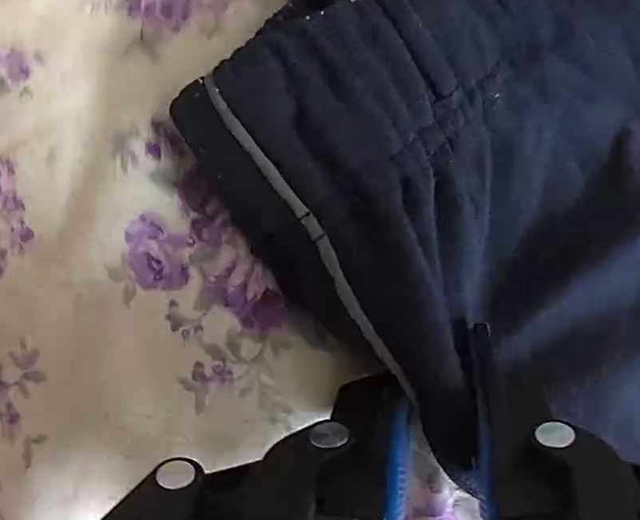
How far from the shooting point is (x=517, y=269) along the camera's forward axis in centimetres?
13.6

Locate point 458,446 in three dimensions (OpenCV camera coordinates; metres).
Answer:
(0.028, 0.041, 0.098)

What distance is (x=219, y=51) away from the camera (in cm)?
11.9

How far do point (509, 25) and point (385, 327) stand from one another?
0.393 ft

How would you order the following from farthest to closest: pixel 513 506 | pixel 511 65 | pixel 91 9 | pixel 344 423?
pixel 511 65
pixel 91 9
pixel 344 423
pixel 513 506

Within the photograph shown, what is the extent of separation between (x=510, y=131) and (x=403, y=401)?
0.094 metres

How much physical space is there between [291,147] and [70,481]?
83 mm

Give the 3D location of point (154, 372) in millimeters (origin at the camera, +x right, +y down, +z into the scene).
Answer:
(-34, 23, 95)

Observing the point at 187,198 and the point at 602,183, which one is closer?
the point at 187,198

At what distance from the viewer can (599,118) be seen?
16.6 centimetres

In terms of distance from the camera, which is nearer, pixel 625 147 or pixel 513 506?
pixel 513 506

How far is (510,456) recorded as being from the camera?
0.072 meters

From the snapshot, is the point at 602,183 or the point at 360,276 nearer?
the point at 360,276

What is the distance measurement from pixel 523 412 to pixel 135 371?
7.4 cm

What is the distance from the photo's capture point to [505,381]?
8.9cm

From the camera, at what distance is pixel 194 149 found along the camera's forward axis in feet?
0.342

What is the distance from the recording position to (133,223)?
0.331 ft

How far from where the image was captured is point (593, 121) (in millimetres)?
165

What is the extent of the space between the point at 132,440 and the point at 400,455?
0.052 m

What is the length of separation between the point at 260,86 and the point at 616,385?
0.459ft

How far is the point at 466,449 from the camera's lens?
0.098 metres

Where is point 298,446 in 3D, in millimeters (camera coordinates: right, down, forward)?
(-5, 31, 78)

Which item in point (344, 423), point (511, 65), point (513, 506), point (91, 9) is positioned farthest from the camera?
point (511, 65)
